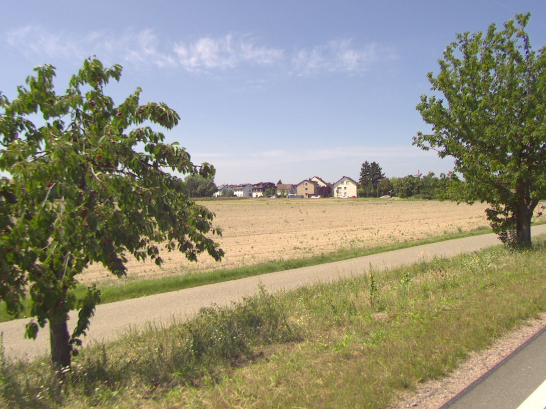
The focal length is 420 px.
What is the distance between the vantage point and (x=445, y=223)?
35.7 meters

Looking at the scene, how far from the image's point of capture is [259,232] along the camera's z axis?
27.8 meters

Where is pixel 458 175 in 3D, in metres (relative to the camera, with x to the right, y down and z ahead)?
(6.28, -0.95, 14.72)

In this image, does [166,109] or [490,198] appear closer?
[166,109]

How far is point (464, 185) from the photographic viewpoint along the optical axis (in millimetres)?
13780

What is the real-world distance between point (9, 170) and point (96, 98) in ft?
3.72

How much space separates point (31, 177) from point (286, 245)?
60.6 ft

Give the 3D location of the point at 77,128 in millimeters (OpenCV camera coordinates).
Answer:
(-2134, -793, 4423)

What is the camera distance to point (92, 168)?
3.88m

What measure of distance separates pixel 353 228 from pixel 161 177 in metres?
26.8

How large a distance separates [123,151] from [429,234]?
25710mm

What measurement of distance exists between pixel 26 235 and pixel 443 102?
14038 millimetres

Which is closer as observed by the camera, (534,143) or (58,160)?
(58,160)

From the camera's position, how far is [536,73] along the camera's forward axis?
13.5 meters

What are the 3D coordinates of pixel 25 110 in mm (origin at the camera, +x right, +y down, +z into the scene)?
(-3324, -1217, 5375)

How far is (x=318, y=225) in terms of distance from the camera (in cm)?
3322

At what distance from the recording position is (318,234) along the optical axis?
26.7 m

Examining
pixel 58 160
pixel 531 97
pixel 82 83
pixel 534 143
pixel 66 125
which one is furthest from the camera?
pixel 534 143

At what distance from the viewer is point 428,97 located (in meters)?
15.0

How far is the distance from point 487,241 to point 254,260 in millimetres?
13155

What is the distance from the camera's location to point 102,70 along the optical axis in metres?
4.04

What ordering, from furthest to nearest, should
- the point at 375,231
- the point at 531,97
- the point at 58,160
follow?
the point at 375,231 → the point at 531,97 → the point at 58,160

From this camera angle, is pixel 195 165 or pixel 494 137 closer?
pixel 195 165
